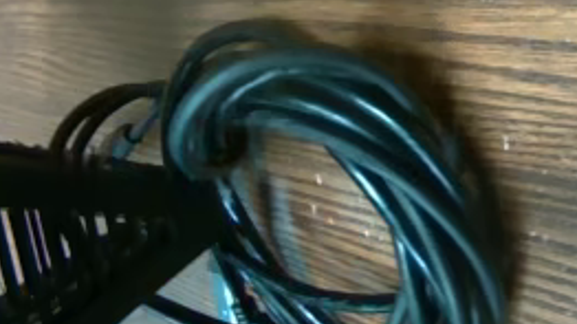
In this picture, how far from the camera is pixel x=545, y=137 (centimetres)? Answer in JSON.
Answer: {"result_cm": 13.0}
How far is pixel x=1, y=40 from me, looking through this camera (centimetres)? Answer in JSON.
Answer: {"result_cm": 34.7}
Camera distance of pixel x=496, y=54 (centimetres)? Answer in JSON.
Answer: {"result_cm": 13.2}
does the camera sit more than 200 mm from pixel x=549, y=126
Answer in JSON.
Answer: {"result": false}
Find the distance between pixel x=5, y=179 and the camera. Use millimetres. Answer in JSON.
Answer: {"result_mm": 163}
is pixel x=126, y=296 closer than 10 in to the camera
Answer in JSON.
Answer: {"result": true}
